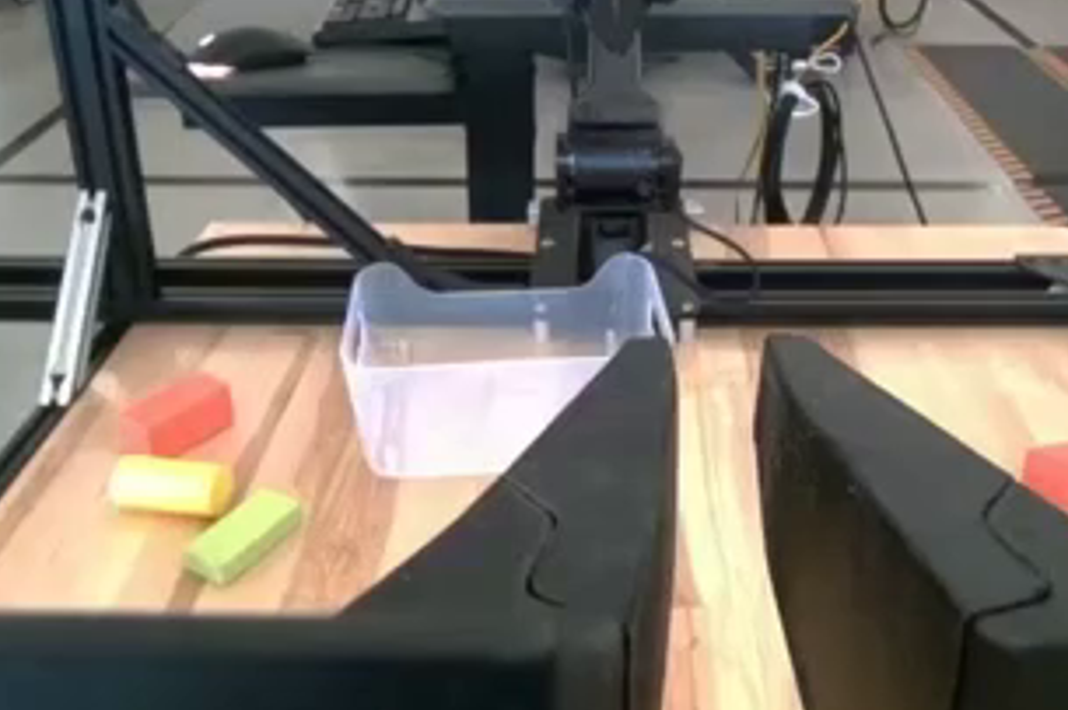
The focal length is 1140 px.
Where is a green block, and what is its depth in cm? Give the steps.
Location: (257, 522)
Edges: (197, 575), (292, 497)
Apparent size = √((292 − 197)² + (575 − 497)²) = 123 px
Actual size ≈ 6.2 cm
Depth = focal length × actual size / apparent size = 1140 × 6.2 / 123 = 57.5 cm
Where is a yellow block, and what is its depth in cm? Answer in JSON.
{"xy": [155, 484], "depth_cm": 63.3}
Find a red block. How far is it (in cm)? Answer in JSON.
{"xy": [180, 414], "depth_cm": 68.4}
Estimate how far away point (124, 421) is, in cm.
72.0
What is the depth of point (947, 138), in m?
3.504
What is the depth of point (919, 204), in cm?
305.3
